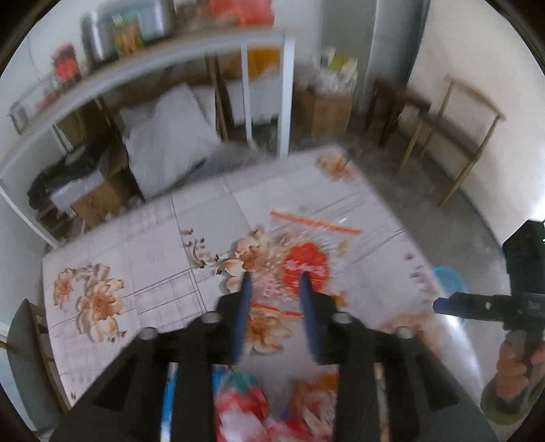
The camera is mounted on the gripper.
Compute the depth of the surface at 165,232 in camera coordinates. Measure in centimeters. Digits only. 30.7
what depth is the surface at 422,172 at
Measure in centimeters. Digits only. 110.0
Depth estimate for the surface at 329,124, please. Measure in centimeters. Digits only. 121.6
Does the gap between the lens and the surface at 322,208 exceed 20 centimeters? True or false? true
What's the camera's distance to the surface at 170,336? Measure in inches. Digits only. 2.9
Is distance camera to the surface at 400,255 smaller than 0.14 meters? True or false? false
